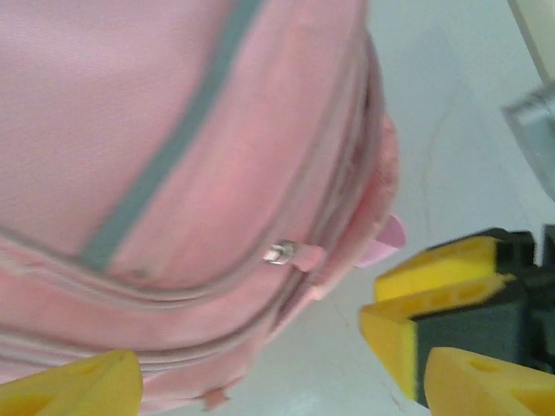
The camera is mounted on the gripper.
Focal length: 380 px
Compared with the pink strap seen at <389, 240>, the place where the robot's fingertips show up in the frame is lower.
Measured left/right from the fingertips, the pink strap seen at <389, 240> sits 9 centimeters right.
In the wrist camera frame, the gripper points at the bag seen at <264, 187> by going up.
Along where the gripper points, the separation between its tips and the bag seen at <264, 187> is 8 centimeters.
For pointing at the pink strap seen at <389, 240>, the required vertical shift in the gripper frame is down.
